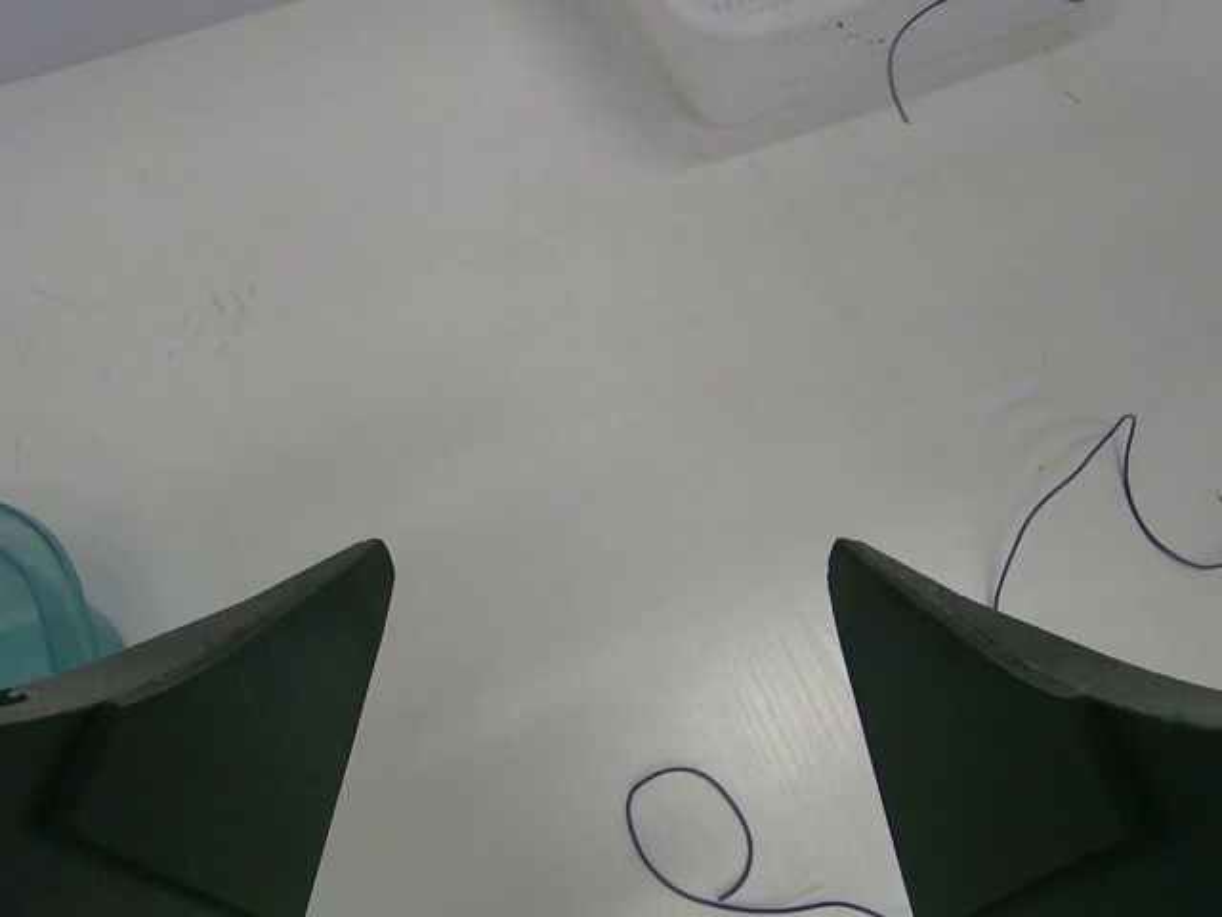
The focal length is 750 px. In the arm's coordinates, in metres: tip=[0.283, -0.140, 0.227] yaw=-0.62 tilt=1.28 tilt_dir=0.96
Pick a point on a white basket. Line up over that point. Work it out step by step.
White basket: at (745, 58)
Going straight down, the gripper lands at: (626, 687)
Offset right in the picture ~ 0.065 m
Offset up in the picture ~ 0.310 m
Picture right, in the arm's axes = (cos(yaw), sin(yaw)) = (cos(-0.62), sin(-0.62)) = (0.814, -0.581)
Picture up, in the arm's axes = (-sin(yaw), cos(yaw)) = (0.581, 0.814)
Move = offset right * picture right + offset up * picture up = 0.065 * (0.814, -0.581) + 0.310 * (0.581, 0.814) = (0.233, 0.215) m
Target = tip + move = (0.283, -0.140) + (0.233, 0.215) = (0.516, 0.075) m
Distance to move = sqrt(0.233**2 + 0.215**2) = 0.317 m
Lined up before moving (within 0.02 m)? 0.317 >= 0.02, so no
